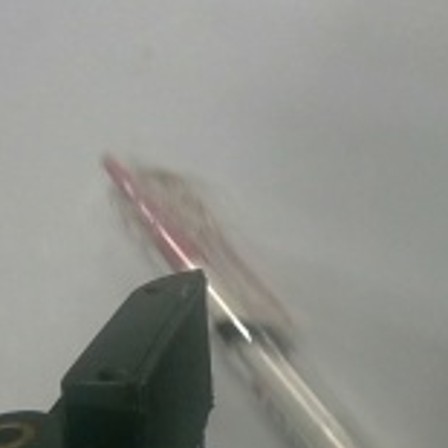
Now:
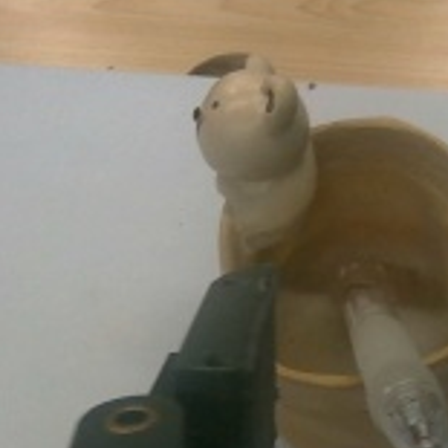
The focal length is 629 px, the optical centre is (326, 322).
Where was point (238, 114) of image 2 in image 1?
out of view
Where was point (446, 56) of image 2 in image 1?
out of view
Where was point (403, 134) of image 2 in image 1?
out of view
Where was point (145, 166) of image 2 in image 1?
out of view
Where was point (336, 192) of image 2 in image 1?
out of view
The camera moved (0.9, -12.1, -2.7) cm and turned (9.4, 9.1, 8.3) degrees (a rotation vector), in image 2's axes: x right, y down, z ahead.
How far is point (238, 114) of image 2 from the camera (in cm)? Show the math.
Same point in image 1: out of view, so can't triangulate
Depth ≈ 14.3 cm
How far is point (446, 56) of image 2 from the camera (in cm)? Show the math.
Same point in image 1: out of view, so can't triangulate
Depth ≈ 32.3 cm
